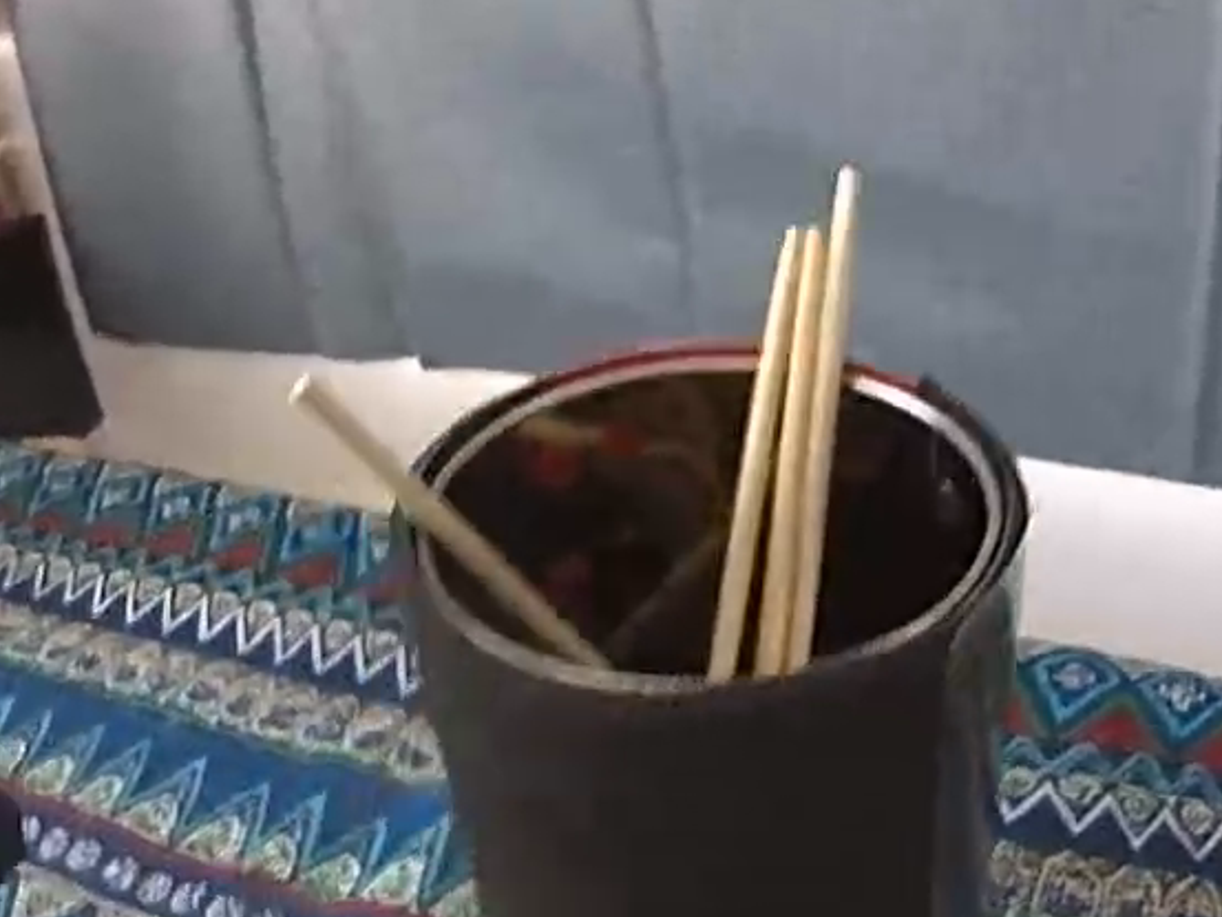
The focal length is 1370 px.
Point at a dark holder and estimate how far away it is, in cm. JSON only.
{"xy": [739, 884], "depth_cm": 20.9}
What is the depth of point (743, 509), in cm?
26.0
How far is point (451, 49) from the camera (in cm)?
49.4
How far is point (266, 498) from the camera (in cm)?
52.8
